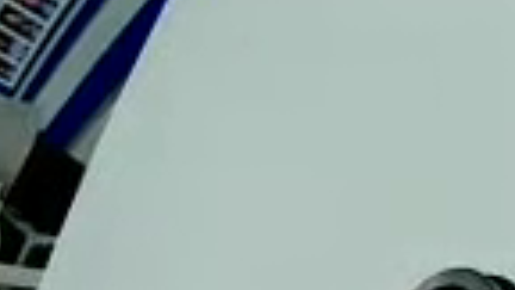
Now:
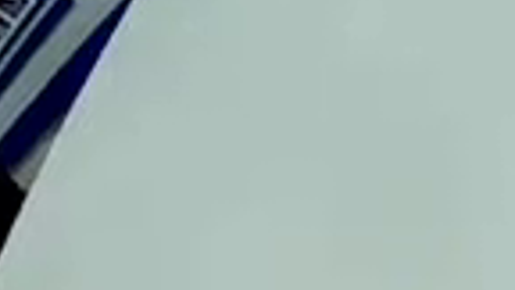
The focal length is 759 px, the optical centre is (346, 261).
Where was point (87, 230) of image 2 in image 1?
[162, 163]
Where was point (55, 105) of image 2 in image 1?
[109, 79]
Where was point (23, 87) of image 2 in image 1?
[75, 63]
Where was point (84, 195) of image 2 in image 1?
[155, 134]
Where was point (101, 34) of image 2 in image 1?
[152, 7]
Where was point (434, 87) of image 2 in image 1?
out of view
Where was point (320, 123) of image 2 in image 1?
[389, 29]
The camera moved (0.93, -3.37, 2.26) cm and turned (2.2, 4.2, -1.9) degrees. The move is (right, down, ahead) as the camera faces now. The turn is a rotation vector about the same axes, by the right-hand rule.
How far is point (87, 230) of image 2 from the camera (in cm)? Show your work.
Match in image 1: (162, 163)
Lens distortion: too large to triangulate
Estimated depth ≈ 49.7 cm
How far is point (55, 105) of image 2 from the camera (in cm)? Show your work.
Match in image 1: (109, 79)
Lens distortion: too large to triangulate
Estimated depth ≈ 322.1 cm
